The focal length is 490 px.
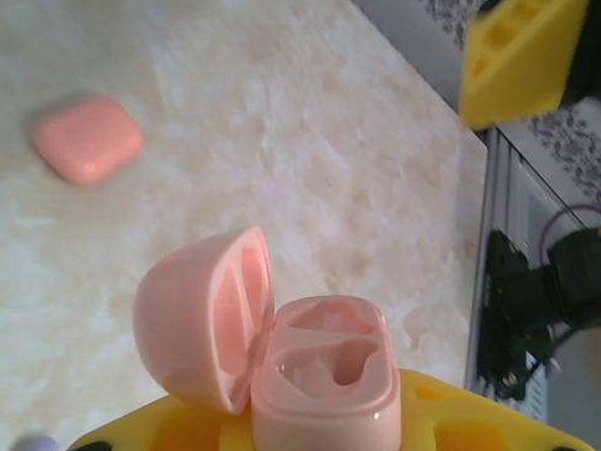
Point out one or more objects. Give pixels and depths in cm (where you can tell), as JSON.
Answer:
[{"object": "pink charging case", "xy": [325, 391]}, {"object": "closed coral case", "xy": [87, 139], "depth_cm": 29.1}, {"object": "bench", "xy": [311, 137], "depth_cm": 45.0}]

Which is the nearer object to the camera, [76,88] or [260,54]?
[76,88]

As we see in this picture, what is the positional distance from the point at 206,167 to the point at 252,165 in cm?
4.3

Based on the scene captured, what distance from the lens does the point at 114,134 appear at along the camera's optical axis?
0.30 meters

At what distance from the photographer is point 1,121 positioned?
0.937 feet

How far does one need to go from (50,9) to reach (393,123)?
0.35 metres

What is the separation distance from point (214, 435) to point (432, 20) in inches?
26.83

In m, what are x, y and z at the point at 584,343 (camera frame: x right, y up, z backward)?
(0.380, -0.158, -0.632)

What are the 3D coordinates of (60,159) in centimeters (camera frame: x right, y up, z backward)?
(-13.5, 3.7, -28.2)

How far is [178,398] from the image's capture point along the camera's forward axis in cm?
7.0

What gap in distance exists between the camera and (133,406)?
0.27 metres

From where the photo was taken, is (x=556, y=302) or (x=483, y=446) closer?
(x=483, y=446)

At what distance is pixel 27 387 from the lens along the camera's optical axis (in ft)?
0.80

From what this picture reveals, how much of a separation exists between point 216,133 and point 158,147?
0.174ft

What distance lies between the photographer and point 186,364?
6.4cm

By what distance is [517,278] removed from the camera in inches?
20.10

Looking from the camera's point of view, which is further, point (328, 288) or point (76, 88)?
point (328, 288)

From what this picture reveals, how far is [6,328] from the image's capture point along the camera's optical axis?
0.25 meters
